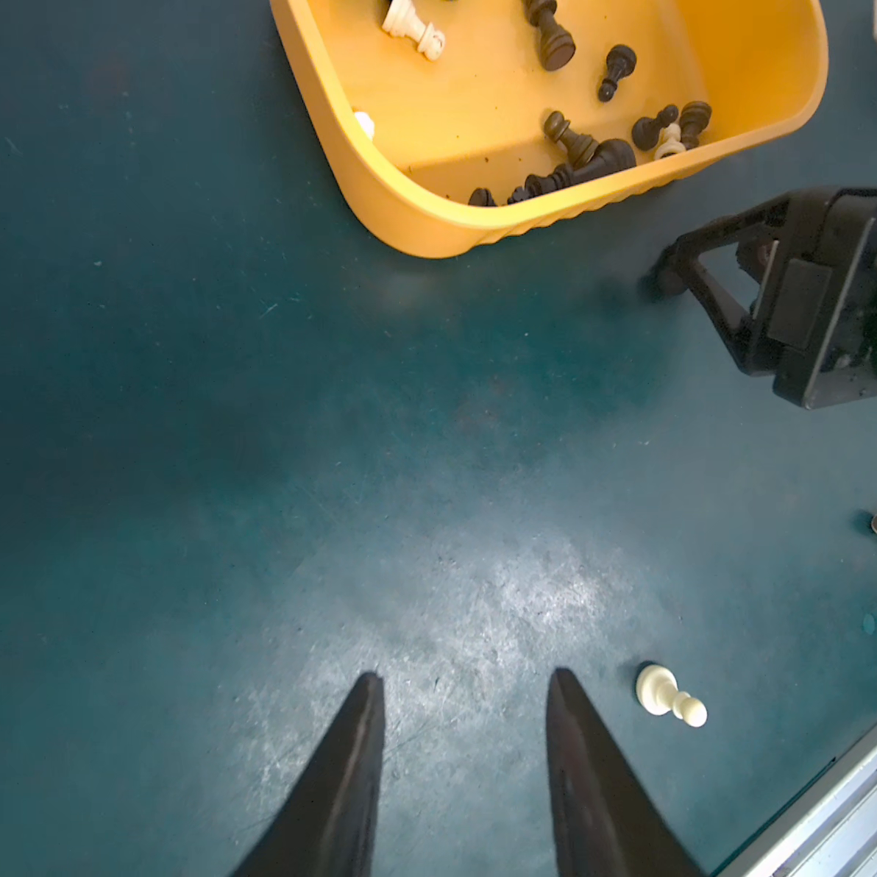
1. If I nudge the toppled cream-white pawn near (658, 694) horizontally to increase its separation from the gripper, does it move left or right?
right
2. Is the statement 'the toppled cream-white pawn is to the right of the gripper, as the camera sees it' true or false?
true
